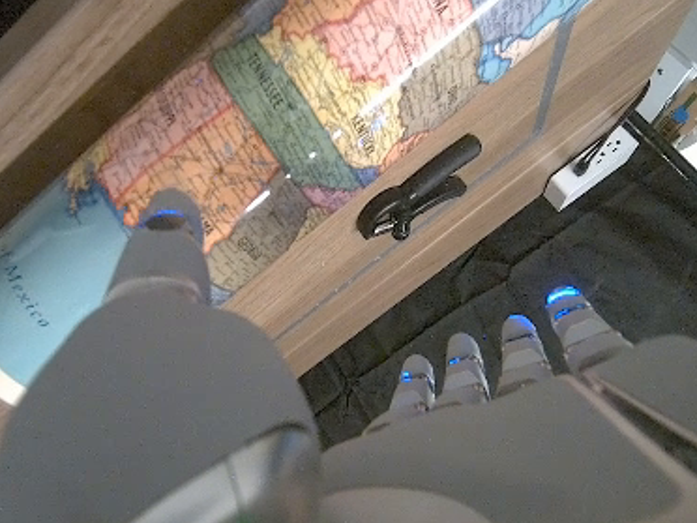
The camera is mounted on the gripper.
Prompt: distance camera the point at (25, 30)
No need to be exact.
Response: 19 centimeters

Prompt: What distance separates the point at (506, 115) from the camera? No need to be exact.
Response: 50 centimeters

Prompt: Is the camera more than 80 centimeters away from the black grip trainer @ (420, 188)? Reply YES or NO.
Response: NO

